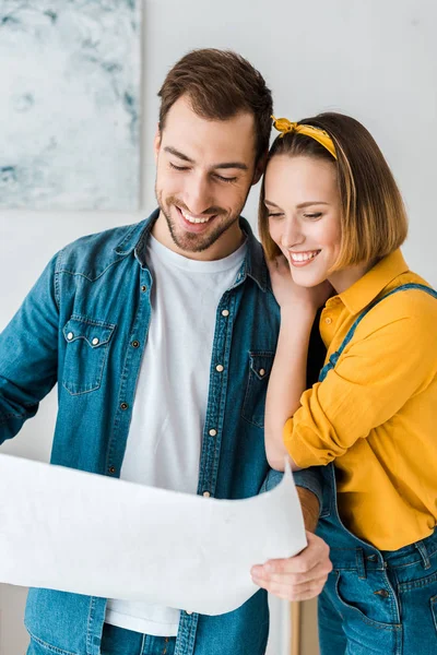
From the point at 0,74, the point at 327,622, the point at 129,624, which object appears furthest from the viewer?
the point at 0,74

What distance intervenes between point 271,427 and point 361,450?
0.14m

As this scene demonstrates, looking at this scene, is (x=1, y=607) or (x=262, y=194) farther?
(x=1, y=607)

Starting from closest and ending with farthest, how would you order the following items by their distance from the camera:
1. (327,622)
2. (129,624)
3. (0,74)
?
(129,624), (327,622), (0,74)

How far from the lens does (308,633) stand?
213 centimetres

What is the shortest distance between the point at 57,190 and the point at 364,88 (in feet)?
3.18

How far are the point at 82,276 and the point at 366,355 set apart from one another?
1.60 feet

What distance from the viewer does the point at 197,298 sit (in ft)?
4.23

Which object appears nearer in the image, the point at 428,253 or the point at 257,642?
the point at 257,642

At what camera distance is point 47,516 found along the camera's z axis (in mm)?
954

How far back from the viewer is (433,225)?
2383mm

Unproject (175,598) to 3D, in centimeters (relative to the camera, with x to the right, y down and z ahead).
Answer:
(-6, 36, 102)

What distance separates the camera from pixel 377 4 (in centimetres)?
225

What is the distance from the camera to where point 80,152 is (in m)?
2.23

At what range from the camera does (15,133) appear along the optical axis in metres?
2.19

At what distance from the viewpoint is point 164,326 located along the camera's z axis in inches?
49.6

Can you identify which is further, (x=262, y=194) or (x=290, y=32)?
(x=290, y=32)

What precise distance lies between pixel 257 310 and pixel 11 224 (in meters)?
1.18

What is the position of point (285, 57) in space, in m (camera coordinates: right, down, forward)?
(0.20, -0.80, 2.25)

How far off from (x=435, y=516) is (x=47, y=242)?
1.46m

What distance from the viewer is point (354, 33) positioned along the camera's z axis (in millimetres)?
2262

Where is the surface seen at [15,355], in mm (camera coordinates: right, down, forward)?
(-330, 45, 1239)

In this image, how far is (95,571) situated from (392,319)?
0.54 meters
